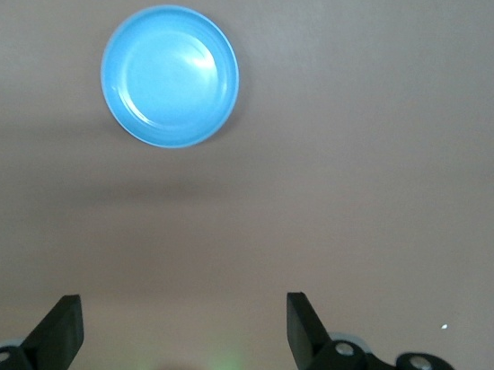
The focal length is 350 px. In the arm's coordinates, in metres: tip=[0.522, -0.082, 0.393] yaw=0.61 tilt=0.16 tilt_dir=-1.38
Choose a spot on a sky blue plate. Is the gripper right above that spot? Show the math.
Sky blue plate: at (169, 67)
Spot straight below the gripper: (215, 145)
Error right in the image: about -0.066 m
Error up in the image: about 0.117 m
Image right, in the arm's axes = (cos(yaw), sin(yaw)) = (cos(0.61), sin(0.61)) = (0.820, 0.573)
Image up, in the arm's axes = (-sin(yaw), cos(yaw)) = (-0.573, 0.820)
Move = error right * image right + error up * image up = -0.066 * (0.820, 0.573) + 0.117 * (-0.573, 0.820) = (-0.121, 0.058) m
New position = tip + move = (0.522, -0.082) + (-0.121, 0.058) = (0.401, -0.024) m
Length of the move = sqrt((-0.121)^2 + 0.058^2) = 0.134 m
Lined up (within 0.02 m)? 0.134 >= 0.02, so no
